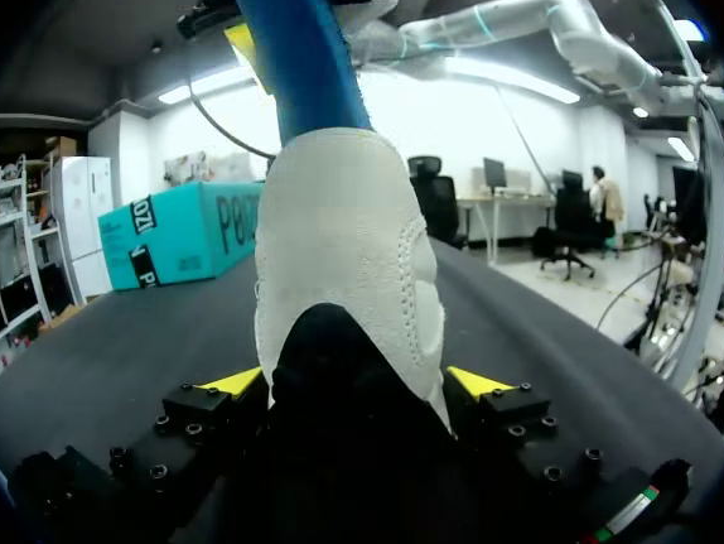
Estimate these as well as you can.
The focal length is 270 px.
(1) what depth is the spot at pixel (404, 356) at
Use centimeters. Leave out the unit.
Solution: 7.7
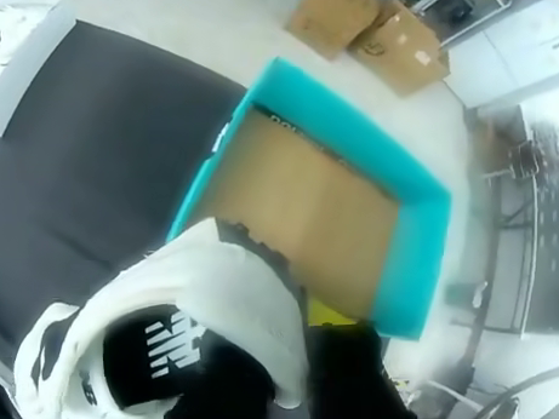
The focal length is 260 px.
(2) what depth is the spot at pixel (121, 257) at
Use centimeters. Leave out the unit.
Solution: 33.5
